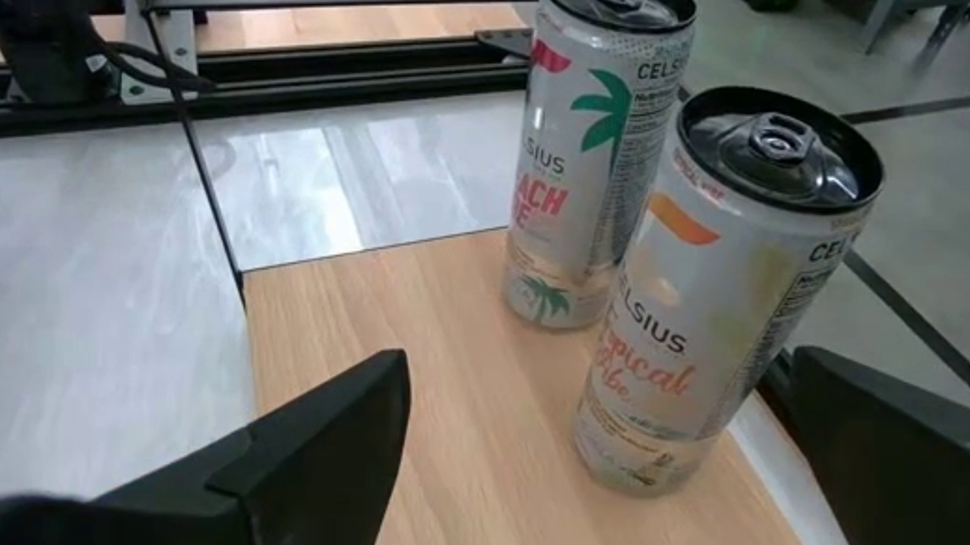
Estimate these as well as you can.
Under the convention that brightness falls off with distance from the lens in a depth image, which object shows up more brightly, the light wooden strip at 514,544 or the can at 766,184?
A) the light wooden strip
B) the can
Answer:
B
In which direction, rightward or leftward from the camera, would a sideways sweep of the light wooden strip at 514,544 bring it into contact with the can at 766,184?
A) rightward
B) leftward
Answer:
A
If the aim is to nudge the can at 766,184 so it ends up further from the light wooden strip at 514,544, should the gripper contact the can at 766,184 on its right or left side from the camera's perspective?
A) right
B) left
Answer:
B
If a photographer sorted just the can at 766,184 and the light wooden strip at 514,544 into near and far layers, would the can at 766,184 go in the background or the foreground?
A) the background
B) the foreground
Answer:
B
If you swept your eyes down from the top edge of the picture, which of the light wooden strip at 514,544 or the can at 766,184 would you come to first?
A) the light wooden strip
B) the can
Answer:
B
